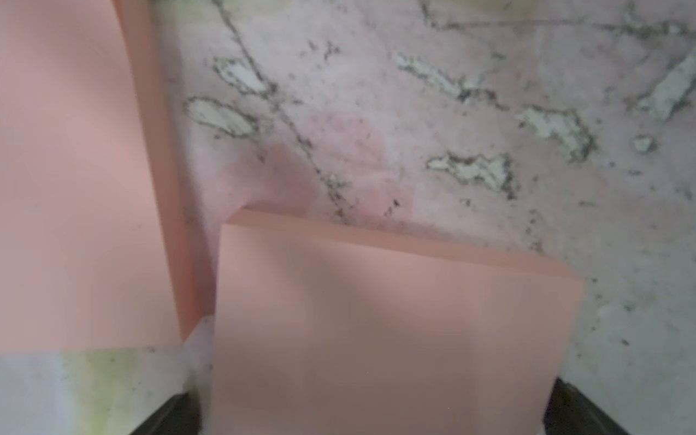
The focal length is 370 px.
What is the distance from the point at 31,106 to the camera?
0.236ft

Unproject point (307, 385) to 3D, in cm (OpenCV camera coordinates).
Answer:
(-0.9, 3.6, 8.7)

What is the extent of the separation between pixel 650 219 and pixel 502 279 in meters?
0.039

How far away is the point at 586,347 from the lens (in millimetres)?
91

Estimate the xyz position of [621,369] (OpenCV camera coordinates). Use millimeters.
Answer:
(71, 36, 92)

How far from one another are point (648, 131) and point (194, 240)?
0.104 metres

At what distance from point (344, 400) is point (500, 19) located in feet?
0.280

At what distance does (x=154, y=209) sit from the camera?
0.250 ft

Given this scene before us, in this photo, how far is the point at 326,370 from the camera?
8.6cm

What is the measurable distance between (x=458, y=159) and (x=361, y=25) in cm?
3.3

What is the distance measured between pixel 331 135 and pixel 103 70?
0.043 metres

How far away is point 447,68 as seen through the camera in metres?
0.075

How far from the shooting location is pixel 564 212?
0.082 metres

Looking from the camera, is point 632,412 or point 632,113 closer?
point 632,113

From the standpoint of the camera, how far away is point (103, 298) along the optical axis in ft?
0.270

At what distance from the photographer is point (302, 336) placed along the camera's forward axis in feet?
0.275

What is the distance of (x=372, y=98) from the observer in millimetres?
78

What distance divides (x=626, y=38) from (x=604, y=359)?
7.2 cm

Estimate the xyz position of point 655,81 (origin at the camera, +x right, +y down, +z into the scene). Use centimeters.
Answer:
(6.5, -2.7, 7.3)
